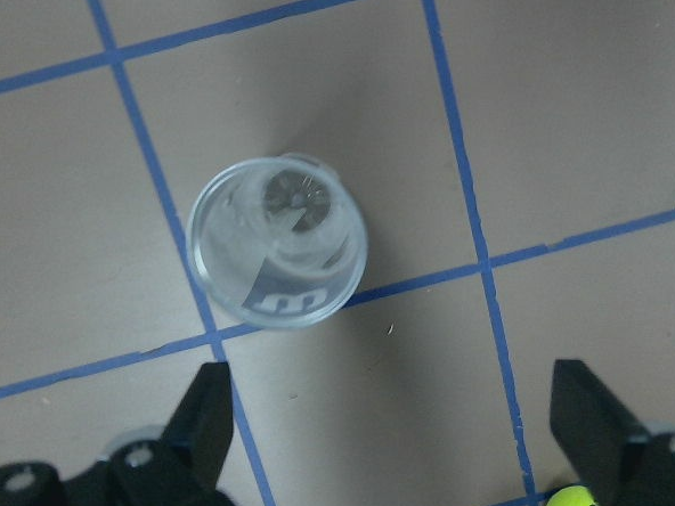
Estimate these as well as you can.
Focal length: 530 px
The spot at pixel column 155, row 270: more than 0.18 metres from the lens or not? yes
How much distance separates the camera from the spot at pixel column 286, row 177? 42.9 centimetres
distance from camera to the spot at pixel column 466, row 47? 41.1 centimetres
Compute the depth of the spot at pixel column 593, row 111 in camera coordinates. 42.6 centimetres
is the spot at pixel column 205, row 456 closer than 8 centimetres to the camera no
